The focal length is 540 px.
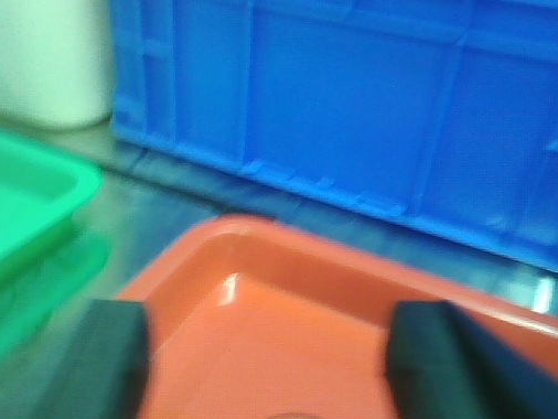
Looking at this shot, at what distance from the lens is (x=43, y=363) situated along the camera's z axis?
0.300 ft

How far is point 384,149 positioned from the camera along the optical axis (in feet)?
1.24

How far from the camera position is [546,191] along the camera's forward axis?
34.1 centimetres

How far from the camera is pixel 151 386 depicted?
27.5cm

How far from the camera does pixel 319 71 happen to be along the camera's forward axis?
1.210 ft

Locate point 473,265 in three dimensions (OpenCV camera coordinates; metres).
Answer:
(0.129, 0.037, 0.364)

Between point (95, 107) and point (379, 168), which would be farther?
point (95, 107)

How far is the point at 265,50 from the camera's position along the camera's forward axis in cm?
37.8

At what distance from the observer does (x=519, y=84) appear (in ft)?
1.04

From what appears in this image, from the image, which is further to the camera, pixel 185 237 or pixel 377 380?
pixel 185 237

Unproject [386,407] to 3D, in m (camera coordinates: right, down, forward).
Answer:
(0.052, 0.095, 0.266)

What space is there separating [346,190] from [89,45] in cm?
24.8

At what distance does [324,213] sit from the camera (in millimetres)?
405

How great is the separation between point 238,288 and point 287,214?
9.2 centimetres

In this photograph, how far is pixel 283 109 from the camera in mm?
396

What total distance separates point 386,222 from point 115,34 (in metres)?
0.26

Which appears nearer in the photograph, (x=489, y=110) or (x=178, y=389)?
(x=178, y=389)

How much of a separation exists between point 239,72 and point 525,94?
7.53 inches

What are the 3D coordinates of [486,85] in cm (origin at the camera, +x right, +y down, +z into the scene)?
(12.4, -7.4, 32.6)

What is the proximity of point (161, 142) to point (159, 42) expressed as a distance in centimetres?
8.4

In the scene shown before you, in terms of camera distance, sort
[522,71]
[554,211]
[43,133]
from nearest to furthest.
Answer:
[522,71] < [554,211] < [43,133]

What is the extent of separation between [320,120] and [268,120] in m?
0.04

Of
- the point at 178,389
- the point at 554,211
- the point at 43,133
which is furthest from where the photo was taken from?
the point at 43,133
